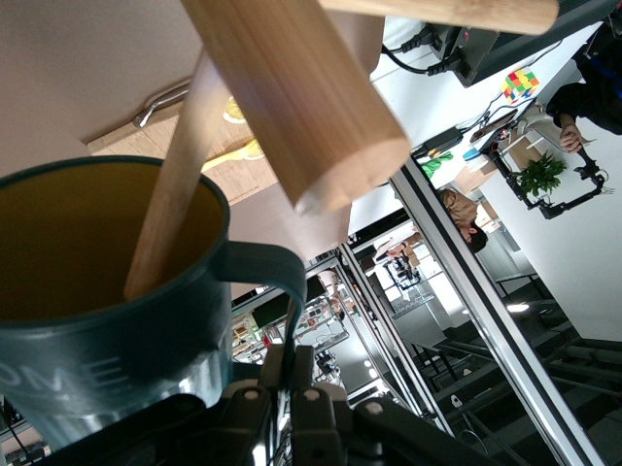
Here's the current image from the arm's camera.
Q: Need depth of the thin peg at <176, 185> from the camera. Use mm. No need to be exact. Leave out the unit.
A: 99
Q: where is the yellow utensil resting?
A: The yellow utensil is on the wooden board.
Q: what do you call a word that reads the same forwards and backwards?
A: A word that reads the same both ways is called a palindrome.
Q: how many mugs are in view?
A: one
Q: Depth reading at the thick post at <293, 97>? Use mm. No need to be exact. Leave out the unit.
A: 60
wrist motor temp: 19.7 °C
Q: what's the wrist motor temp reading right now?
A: 19.7 °C
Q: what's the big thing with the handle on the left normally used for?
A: holding drinks
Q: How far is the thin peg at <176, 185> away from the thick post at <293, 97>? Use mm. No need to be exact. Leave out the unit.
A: 51
